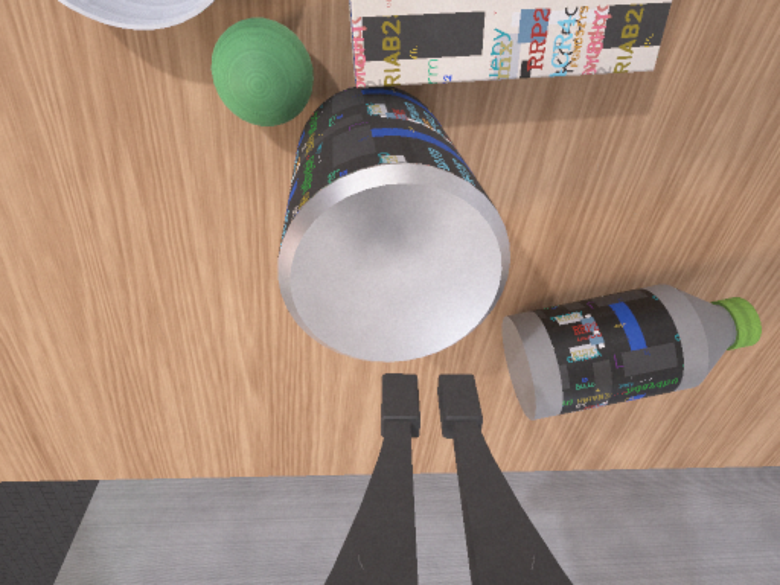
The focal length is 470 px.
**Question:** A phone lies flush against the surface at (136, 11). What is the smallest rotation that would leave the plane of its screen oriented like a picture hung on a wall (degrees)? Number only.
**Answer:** 16

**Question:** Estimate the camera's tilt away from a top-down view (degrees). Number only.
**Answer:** 36

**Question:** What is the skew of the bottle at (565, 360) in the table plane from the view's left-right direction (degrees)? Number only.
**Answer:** 10

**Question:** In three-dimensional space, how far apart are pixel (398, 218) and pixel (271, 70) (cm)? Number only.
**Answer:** 8.6

